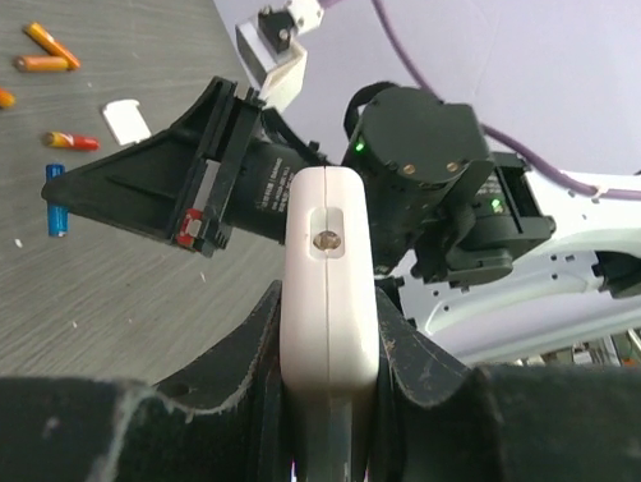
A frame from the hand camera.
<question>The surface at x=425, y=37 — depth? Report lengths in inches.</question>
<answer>about 28.8 inches</answer>
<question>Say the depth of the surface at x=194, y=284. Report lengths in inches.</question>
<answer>about 18.3 inches</answer>
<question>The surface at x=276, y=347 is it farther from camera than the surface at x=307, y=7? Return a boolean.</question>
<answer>false</answer>
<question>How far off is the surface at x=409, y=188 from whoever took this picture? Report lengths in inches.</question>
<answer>about 9.0 inches</answer>
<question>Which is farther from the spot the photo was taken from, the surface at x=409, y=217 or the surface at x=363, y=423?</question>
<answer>the surface at x=409, y=217</answer>
